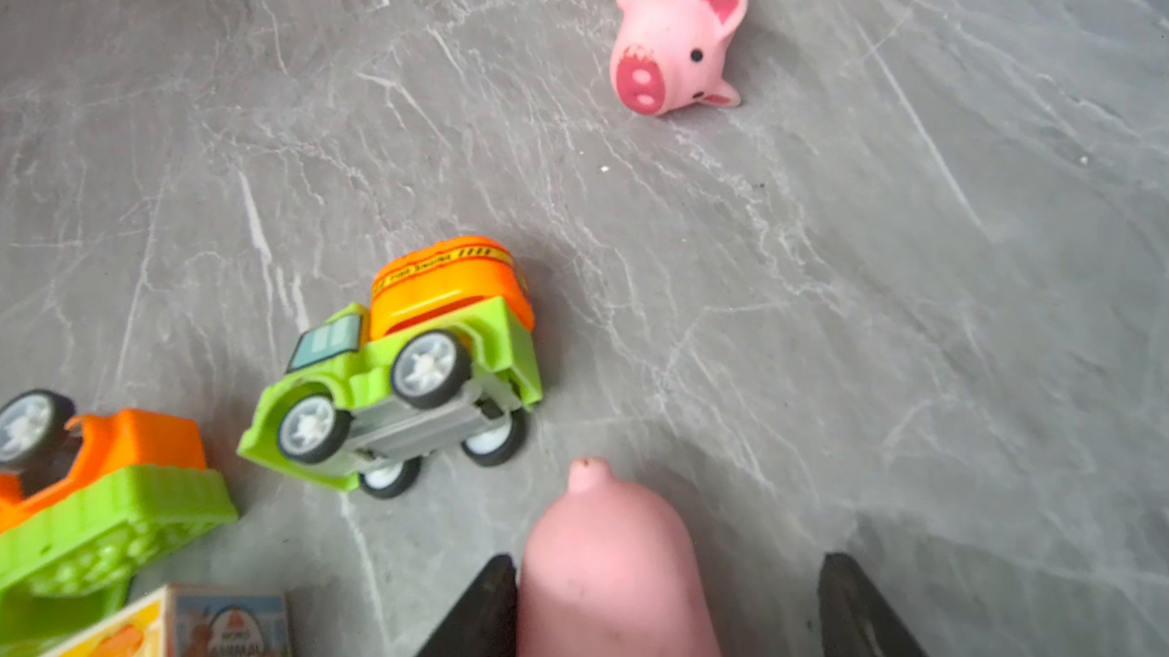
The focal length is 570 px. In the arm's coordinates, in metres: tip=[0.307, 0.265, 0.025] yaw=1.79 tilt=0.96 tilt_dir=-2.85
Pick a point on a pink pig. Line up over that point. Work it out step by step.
Pink pig: at (614, 612)
Going straight down, the gripper lands at: (674, 587)
Offset right in the image ≈ -0.007 m
Offset up in the image ≈ -0.004 m
Image right, in the arm's axes = (cos(yaw), sin(yaw)) = (cos(1.79), sin(1.79)) = (-0.217, 0.976)
Image up, in the arm's axes = (-sin(yaw), cos(yaw)) = (-0.976, -0.217)
Move = offset right × image right + offset up × image up = -0.007 × (-0.217, 0.976) + (-0.004) × (-0.976, -0.217) = (0.005, -0.006) m
Goal = tip + move = (0.307, 0.265) + (0.005, -0.006) = (0.312, 0.259) m
Length of the move = √(0.005² + (-0.006)²) = 0.008 m
Lined up before moving (within 0.02 m)? 0.008 < 0.02, so yes
